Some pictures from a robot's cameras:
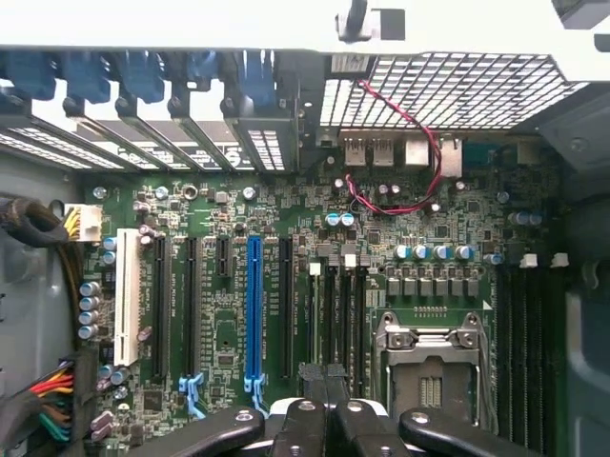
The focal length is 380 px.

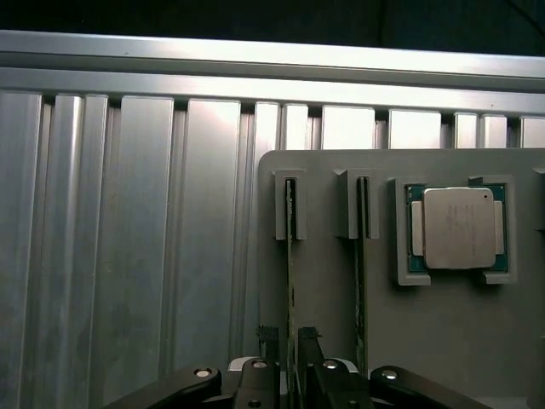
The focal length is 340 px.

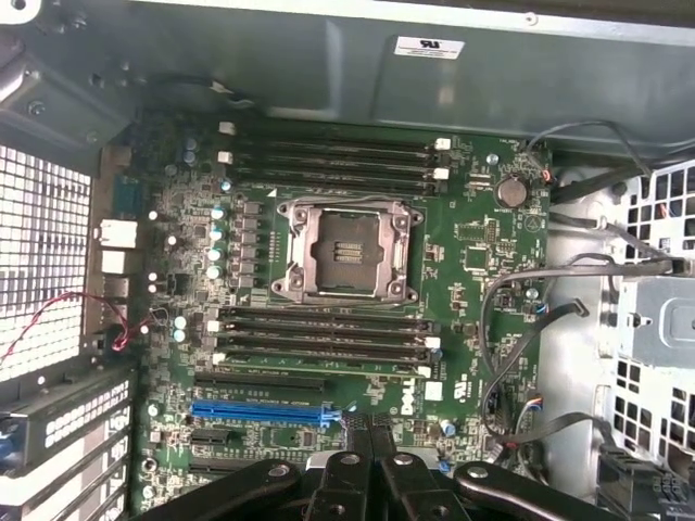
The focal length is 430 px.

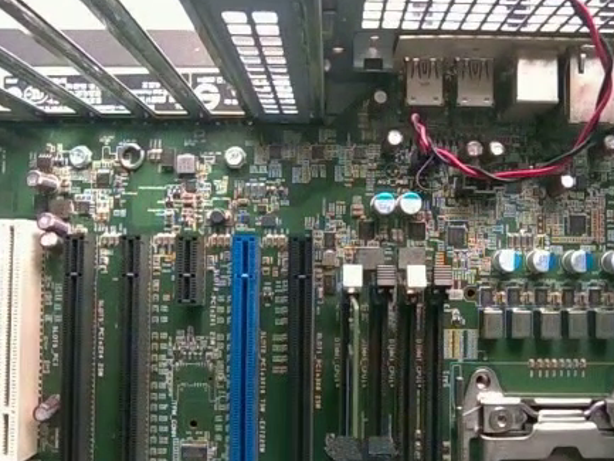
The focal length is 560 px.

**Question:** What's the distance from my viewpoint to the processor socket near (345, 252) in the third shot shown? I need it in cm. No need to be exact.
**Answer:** About 30 centimeters from the camera.

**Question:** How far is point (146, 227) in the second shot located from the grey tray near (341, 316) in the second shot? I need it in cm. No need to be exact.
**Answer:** About 12 centimeters.

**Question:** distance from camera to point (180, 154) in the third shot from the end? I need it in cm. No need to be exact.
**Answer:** Approximately 20 centimeters.

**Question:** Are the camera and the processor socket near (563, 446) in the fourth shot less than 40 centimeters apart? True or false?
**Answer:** True.

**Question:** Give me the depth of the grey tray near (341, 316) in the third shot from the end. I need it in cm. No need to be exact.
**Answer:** 19 centimeters.

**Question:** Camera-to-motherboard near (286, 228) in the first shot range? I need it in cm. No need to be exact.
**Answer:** The depth is 25 centimeters.

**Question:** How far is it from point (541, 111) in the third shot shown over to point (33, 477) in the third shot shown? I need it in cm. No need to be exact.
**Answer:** Looks like 34 centimeters.

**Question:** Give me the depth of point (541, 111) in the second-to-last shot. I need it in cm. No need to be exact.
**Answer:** Point (541, 111) in the second-to-last shot sits about 26 centimeters away.

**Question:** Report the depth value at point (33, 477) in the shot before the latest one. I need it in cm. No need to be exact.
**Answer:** Its depth is about 20 centimeters.

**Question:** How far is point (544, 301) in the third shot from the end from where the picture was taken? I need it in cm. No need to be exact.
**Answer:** It's about 19 centimeters away.

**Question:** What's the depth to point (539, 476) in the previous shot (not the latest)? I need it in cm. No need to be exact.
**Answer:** It's about 31 centimeters away.

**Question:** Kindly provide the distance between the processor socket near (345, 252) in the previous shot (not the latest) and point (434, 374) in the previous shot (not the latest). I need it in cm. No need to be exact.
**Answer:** Around 11 centimeters.

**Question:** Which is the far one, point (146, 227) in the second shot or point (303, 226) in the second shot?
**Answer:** Point (146, 227) in the second shot, by depth.

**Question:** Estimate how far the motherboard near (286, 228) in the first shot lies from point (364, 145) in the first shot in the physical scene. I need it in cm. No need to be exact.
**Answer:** They're about 7 centimeters apart.

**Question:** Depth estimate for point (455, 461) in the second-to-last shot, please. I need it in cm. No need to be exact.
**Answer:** 31 centimeters, roughly.

